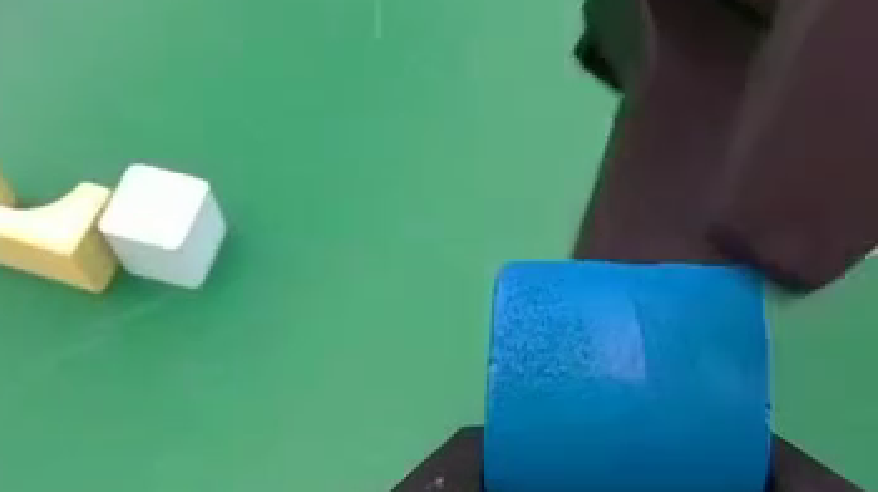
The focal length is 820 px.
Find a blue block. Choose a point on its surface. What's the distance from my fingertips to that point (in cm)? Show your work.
Where the fingertips would meet: pixel (606, 479), depth ≈ 11.0 cm
Blue block: pixel (625, 405), depth ≈ 8.5 cm
Ahead = object depth - fingertip depth = 8.5 - 11.0 = -2.5 cm
Right of the fingertips ≈ 0.0 cm
Down from the fingertips ≈ -1.2 cm
Straight-line distance = √(ahead² + right² + down²) = √((-2.5)² + 0.0² + (-1.2)²) = 2.8 cm
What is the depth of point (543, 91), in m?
0.357
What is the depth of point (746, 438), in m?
0.085
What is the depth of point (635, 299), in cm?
8.9
